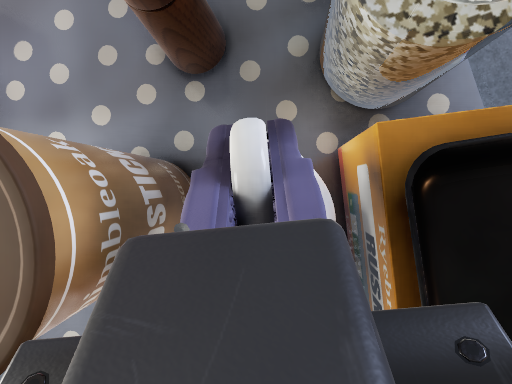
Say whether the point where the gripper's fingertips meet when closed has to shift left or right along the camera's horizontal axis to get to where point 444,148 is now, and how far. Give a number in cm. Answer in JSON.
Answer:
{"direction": "right", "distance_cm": 8.4}

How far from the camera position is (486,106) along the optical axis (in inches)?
22.65

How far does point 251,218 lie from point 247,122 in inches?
1.36

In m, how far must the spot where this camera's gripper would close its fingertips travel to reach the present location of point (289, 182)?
0.055

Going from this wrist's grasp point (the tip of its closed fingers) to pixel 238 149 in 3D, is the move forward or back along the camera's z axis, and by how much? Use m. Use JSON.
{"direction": "back", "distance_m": 0.046}

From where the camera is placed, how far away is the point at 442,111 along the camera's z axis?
13.12 inches

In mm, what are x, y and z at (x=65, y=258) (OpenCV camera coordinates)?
(-70, 24, 137)

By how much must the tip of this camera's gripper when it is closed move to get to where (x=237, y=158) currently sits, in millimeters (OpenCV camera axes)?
(-4, 13, -47)

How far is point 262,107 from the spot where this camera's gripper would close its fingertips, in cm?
18.8

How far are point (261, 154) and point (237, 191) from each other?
0.014 meters

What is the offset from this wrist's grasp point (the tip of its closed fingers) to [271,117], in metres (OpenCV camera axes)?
(0.016, -0.045, 0.179)

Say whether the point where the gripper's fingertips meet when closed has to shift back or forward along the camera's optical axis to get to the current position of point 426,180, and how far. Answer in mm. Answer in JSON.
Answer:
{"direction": "forward", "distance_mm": 19}

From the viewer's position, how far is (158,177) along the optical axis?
0.262 metres

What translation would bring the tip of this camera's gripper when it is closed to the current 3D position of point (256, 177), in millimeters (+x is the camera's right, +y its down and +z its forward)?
(2, 19, -49)

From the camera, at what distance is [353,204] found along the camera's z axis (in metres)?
0.290

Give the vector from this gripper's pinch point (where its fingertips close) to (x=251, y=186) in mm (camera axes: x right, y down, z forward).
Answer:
(0, 22, -49)

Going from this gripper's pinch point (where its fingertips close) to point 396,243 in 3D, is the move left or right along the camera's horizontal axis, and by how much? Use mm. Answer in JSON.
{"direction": "right", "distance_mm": 74}

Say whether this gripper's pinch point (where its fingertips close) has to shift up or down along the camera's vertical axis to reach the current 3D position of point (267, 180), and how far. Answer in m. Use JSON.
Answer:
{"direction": "down", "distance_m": 0.020}

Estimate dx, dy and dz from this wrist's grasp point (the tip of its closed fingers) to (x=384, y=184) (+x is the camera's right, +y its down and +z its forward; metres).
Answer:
(0.068, 0.020, 0.027)
